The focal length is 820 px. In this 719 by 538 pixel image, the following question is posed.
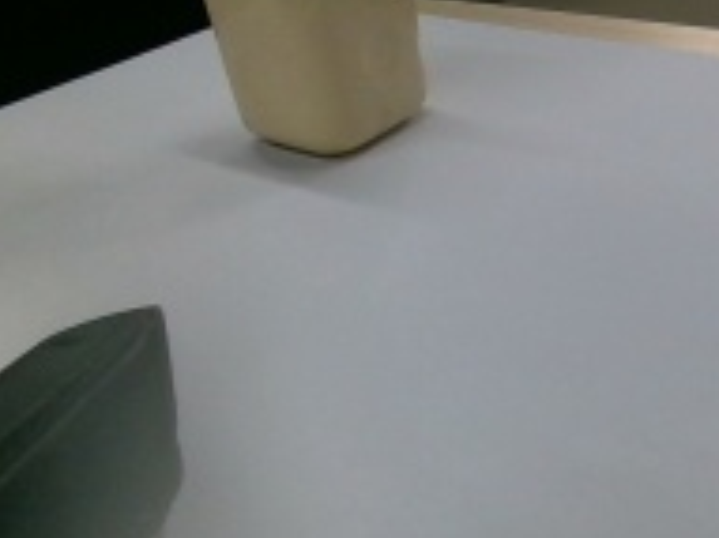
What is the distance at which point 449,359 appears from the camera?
0.895 feet

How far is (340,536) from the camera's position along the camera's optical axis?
22.2 centimetres

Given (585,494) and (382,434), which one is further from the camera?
(382,434)

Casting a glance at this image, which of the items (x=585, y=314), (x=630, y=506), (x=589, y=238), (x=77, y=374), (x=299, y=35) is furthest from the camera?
(x=299, y=35)

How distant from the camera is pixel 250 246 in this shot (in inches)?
14.43

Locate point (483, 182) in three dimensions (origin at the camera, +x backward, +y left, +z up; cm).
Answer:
(-37.3, -5.8, 4.0)

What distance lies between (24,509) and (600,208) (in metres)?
0.297

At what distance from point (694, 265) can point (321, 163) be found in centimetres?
20.2

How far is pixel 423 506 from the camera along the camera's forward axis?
0.224 metres

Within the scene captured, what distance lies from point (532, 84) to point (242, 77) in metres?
0.160

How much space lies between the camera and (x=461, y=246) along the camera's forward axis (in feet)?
1.089

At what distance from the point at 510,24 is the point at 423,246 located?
1.115ft

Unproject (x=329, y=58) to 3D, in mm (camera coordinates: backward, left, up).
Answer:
(-393, 13, 99)

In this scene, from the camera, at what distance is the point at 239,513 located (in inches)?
9.34

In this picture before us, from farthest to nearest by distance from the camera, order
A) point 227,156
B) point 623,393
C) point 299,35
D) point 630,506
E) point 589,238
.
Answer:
point 227,156 → point 299,35 → point 589,238 → point 623,393 → point 630,506

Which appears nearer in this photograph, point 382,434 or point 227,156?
point 382,434

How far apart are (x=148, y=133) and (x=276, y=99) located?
0.386 ft

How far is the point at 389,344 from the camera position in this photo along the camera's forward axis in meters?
0.288

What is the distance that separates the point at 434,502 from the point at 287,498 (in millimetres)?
43

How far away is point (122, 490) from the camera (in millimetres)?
84

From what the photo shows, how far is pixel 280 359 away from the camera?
11.54 inches

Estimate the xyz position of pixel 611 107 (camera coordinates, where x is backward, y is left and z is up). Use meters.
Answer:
(-0.414, -0.132, 0.085)

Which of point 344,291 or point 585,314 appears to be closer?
point 585,314
